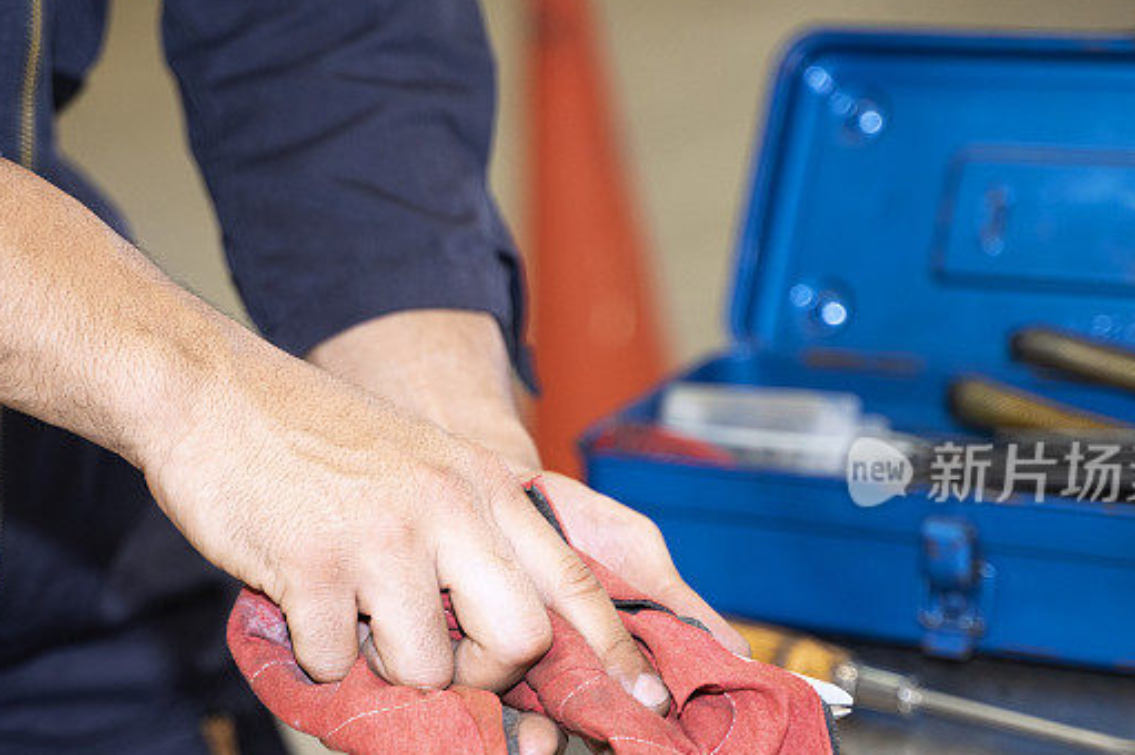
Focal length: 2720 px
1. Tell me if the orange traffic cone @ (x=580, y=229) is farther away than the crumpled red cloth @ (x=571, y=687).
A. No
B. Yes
B
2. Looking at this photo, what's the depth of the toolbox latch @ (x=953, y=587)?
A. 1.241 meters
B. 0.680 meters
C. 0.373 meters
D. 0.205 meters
A
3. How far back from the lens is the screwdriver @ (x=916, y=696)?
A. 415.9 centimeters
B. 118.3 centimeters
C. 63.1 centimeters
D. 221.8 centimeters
B
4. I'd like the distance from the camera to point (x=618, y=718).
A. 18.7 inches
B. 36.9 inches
B
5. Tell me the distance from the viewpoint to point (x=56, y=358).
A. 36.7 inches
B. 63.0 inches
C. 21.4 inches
A
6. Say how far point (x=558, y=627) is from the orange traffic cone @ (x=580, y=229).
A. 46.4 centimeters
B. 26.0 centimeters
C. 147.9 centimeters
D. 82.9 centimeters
C
